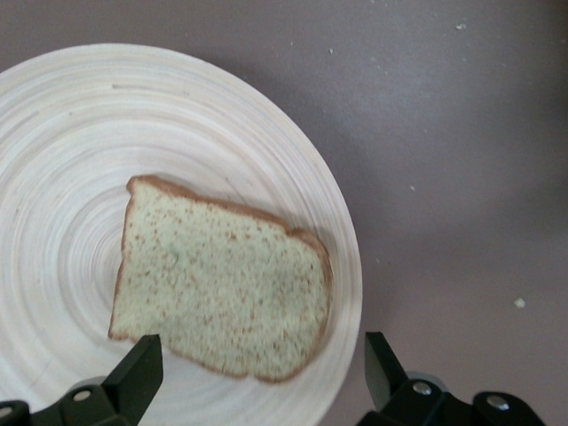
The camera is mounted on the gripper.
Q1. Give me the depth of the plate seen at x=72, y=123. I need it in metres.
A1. Its depth is about 0.205 metres.

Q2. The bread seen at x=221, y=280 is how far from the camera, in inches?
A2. 8.1 inches from the camera.

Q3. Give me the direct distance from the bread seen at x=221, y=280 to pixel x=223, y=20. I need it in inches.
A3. About 6.7 inches, straight-line.

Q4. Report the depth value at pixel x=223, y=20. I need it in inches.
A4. 8.9 inches or so.

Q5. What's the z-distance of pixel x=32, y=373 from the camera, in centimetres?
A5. Close to 22.9 centimetres.

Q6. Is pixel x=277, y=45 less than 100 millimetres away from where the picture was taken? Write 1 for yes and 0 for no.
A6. 0

